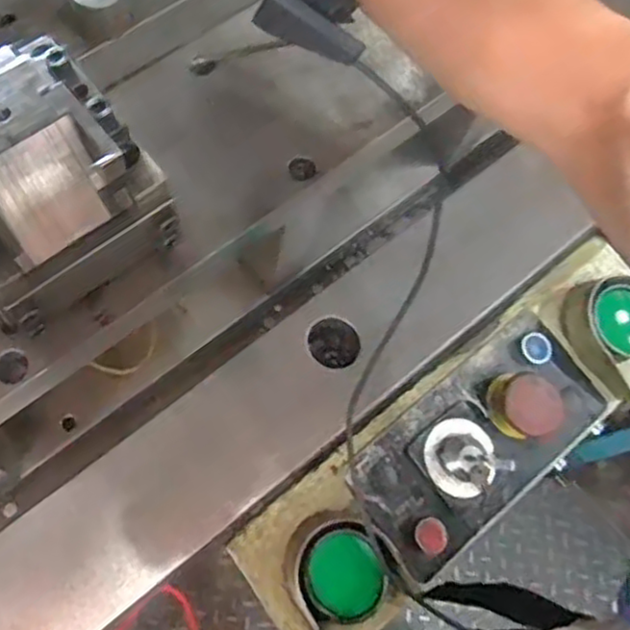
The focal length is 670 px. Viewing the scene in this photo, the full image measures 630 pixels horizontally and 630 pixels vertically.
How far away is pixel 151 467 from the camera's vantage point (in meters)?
0.627

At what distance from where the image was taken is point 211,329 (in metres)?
0.642

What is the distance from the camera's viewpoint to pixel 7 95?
347 mm

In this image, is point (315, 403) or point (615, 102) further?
point (315, 403)

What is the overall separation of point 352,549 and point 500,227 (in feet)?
1.176

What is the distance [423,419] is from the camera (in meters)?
0.691

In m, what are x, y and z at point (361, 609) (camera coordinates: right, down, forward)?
(0.030, 0.238, 0.611)

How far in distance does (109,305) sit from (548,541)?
0.636 metres

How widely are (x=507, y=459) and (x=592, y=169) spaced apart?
15.60 inches

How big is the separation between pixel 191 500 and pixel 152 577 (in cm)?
7.1

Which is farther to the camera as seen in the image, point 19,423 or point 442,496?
point 442,496

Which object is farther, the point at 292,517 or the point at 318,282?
the point at 318,282

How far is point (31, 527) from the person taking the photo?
581 millimetres

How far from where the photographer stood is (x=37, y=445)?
573 millimetres

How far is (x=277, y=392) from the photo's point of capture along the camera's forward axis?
0.661 m

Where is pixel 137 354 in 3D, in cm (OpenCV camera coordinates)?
(-16.4, 3.6, 60.3)

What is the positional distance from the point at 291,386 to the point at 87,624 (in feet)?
0.879

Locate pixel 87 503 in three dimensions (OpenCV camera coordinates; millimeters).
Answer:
(-206, 168, 600)

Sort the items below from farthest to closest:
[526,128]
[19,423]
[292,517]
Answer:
[292,517] > [19,423] > [526,128]

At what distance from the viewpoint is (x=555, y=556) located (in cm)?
86.4

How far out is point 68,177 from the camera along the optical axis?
36.5 centimetres

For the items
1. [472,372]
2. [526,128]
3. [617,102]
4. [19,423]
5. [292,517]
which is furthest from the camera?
[472,372]

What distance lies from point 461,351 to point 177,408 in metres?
0.284
